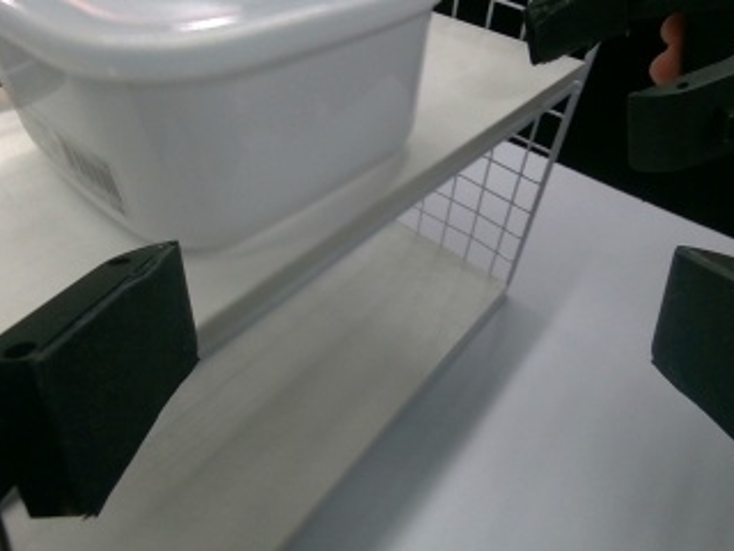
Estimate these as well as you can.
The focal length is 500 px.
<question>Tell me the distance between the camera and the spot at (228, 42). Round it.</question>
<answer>0.12 m</answer>
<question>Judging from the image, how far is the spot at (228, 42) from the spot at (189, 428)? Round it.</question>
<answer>0.26 m</answer>
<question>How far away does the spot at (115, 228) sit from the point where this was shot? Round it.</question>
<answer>0.17 m</answer>
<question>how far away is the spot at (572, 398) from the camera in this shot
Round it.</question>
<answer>0.35 m</answer>
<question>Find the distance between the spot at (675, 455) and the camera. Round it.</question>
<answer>0.33 m</answer>
